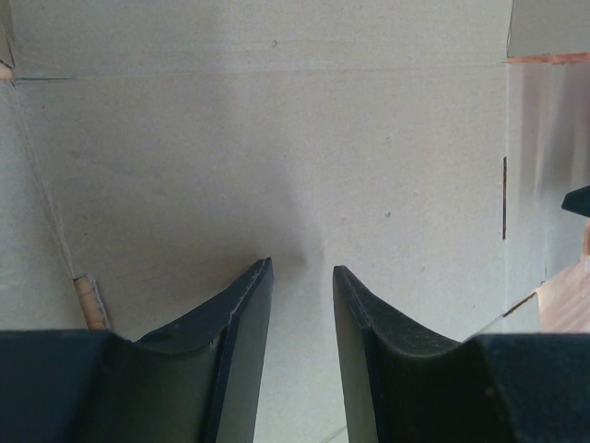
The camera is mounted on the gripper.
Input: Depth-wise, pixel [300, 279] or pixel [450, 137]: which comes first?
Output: Pixel [300, 279].
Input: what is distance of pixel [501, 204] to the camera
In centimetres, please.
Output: 25 cm.
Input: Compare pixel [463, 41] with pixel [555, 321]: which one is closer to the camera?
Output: Pixel [463, 41].
